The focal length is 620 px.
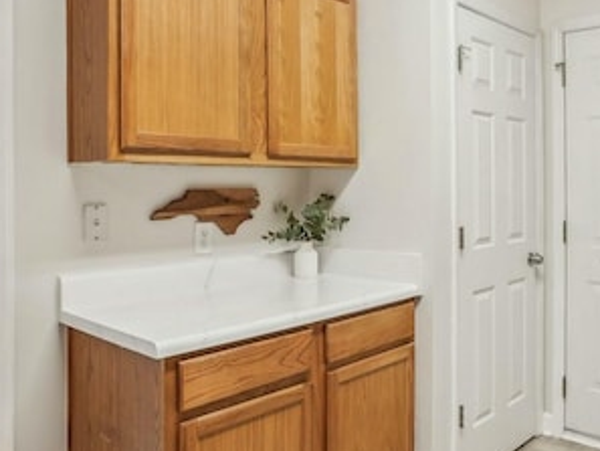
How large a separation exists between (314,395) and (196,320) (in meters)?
0.46

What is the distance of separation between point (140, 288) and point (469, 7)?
1716 millimetres

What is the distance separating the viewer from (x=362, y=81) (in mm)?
2626

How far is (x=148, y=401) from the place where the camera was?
1797mm

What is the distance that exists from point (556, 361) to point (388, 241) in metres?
1.22

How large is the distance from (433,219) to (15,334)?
57.1 inches

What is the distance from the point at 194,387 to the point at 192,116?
86 centimetres

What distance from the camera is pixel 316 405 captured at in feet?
6.94

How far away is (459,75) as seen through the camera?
248 centimetres

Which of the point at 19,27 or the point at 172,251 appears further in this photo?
the point at 172,251

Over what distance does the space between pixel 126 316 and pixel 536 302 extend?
6.45 feet

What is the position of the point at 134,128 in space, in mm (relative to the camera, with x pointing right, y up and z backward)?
(-492, 303, -1979)

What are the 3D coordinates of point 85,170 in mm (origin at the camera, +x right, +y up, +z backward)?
(-700, 193, -2216)

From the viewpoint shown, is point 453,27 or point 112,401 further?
point 453,27

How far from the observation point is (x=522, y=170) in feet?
9.45

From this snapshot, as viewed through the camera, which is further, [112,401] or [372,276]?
[372,276]

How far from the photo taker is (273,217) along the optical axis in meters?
2.79

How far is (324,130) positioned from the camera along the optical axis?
98.0 inches

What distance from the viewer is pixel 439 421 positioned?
8.11ft

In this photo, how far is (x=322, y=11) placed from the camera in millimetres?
2463

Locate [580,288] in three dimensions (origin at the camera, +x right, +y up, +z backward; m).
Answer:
(1.40, -0.31, -2.95)
